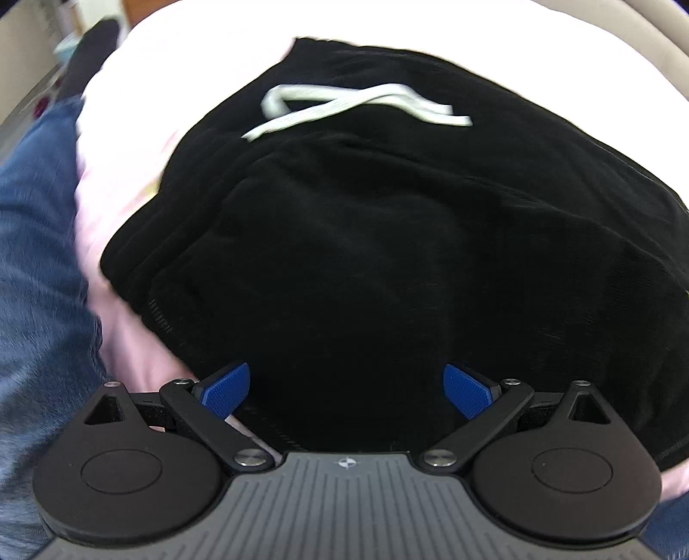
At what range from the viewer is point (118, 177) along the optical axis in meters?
0.237

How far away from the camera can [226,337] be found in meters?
0.170

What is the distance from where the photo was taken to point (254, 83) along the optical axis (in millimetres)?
262

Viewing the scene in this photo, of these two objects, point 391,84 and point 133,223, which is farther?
point 391,84

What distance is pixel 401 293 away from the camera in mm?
178

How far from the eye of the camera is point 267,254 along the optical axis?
0.579ft

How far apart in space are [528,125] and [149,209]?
0.416 meters

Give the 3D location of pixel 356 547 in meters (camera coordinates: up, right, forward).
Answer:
(-0.041, 0.002, 0.038)

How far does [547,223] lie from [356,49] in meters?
0.295

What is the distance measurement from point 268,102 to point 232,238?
0.457 ft

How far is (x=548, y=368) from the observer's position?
0.623ft

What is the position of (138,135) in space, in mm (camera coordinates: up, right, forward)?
(161, -216, 259)

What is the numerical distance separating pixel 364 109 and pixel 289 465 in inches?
11.32

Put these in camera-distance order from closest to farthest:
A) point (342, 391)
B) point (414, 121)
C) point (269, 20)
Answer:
point (342, 391), point (414, 121), point (269, 20)

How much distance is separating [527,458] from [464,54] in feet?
1.857

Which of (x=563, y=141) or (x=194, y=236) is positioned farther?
(x=563, y=141)

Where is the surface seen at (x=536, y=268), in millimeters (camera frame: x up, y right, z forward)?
(14, 137, 199)

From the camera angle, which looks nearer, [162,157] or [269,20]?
[162,157]

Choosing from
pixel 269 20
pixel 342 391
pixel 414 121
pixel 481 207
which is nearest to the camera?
pixel 342 391

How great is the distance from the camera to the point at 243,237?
0.591ft

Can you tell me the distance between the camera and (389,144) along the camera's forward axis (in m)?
0.254

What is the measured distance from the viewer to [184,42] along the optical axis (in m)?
0.340

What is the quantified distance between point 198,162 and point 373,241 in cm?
14.1
